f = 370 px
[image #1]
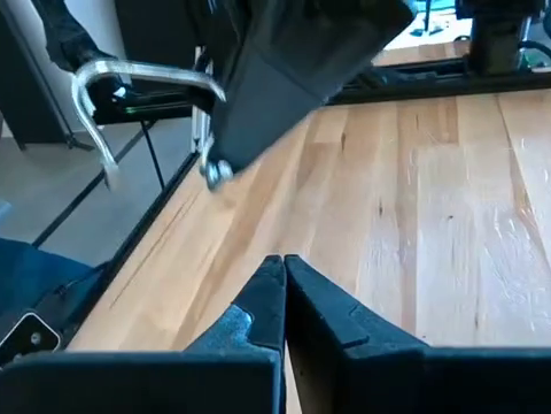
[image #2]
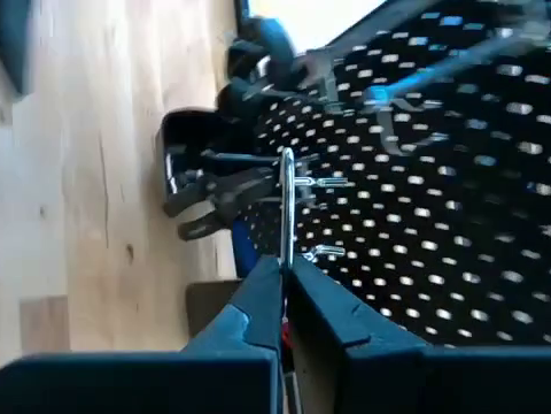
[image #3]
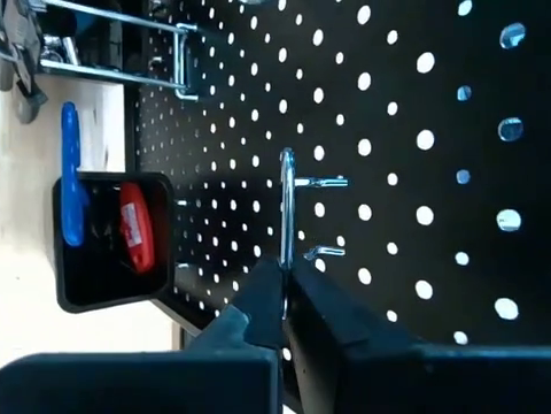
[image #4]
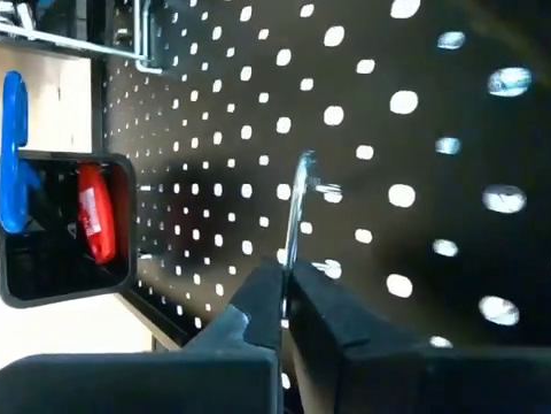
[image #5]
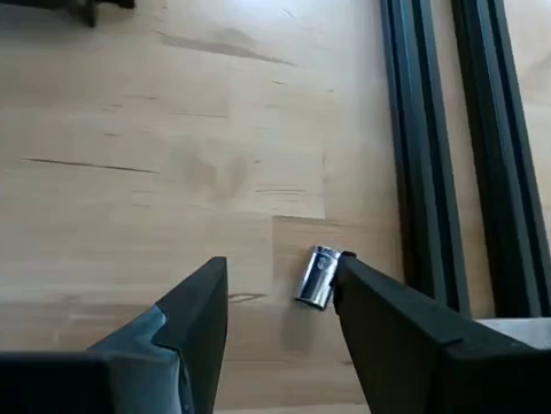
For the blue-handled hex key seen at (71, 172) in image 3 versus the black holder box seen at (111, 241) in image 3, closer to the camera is the blue-handled hex key.
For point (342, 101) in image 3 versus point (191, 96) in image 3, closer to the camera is point (342, 101) in image 3.
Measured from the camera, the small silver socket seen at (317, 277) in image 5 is 174 mm away.
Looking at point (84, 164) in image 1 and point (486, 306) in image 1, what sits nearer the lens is point (486, 306) in image 1.
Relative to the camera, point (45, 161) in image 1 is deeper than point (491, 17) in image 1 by 2064 mm.
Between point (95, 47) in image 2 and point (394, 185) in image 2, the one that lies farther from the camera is point (95, 47) in image 2.
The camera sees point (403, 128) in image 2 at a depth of 301 mm.
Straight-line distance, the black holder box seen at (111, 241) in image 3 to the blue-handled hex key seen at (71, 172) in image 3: 107 mm.
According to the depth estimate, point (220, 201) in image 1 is 418 mm from the camera.
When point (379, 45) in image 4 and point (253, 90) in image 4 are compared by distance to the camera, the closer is point (379, 45) in image 4.
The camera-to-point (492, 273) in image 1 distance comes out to 282 mm.
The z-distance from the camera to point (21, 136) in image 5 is 161 mm.
